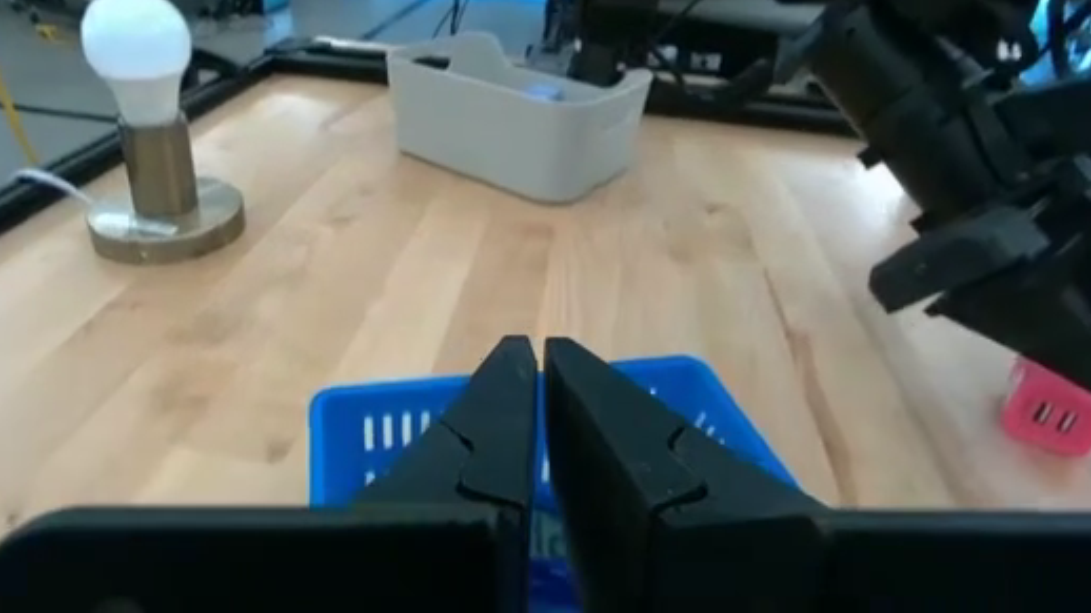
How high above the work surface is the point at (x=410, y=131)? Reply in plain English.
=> Its height is 2.3 centimeters.
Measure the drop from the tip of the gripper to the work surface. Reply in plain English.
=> I'd estimate 15.9 centimeters.
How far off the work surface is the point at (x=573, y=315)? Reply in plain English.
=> Its height is 0.0 centimeters.
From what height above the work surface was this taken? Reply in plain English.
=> It's 22.8 centimeters up.
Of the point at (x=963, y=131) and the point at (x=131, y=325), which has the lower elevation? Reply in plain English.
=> It's the point at (x=131, y=325).
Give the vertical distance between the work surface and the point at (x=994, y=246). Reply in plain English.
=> Its height is 11.3 centimeters.
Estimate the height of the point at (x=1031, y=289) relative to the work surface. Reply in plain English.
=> Its height is 8.7 centimeters.
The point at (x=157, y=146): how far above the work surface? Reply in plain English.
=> Its height is 6.3 centimeters.
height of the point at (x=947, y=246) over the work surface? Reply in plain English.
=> It's 10.7 centimeters up.
